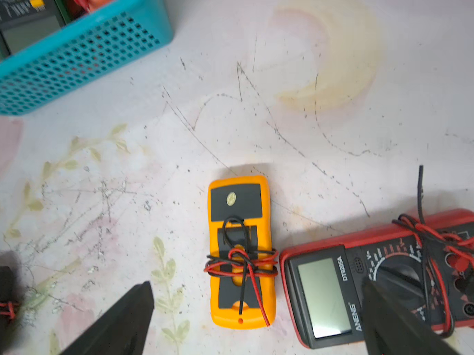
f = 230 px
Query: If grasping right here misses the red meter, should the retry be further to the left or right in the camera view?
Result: Right.
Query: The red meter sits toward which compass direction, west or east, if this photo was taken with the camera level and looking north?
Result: East.
